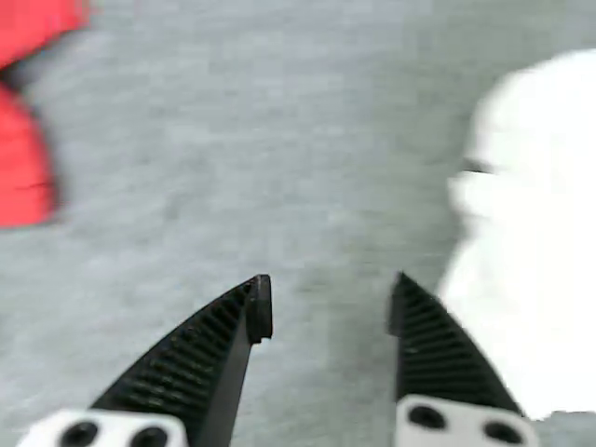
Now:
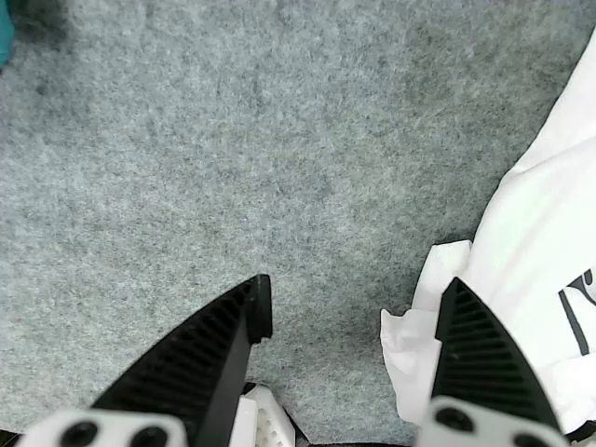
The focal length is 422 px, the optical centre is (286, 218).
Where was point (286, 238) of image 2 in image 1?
hidden
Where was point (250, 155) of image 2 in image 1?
hidden
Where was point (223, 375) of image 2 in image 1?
on the gripper
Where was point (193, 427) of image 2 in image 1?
on the gripper
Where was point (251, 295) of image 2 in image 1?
on the gripper
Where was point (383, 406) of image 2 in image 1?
out of view
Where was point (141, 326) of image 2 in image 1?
out of view
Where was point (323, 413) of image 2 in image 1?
out of view
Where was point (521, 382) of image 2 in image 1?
on the gripper
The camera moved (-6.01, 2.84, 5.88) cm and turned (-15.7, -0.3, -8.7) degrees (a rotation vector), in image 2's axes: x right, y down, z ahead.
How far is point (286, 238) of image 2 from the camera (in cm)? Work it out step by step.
In image 1: hidden, so can't triangulate
Depth by eye ≈ 21.8 cm
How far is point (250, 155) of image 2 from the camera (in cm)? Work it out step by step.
In image 1: hidden, so can't triangulate
Depth by eye ≈ 19.7 cm
